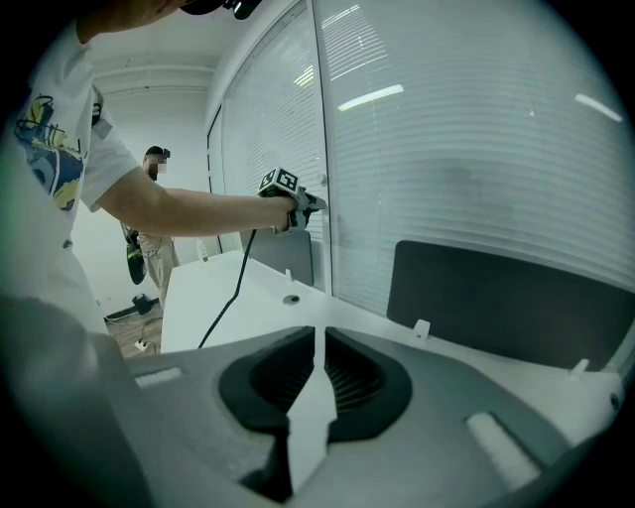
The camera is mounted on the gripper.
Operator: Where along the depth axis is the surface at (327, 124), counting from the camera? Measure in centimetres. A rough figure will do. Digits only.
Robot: 40
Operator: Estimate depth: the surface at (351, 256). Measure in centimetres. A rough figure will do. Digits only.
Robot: 47
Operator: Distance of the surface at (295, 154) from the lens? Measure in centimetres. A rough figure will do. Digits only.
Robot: 52
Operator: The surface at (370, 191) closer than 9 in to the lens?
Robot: no
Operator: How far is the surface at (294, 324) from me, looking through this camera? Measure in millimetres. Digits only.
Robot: 432
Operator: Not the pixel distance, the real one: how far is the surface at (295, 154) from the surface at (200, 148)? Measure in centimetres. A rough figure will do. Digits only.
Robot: 217
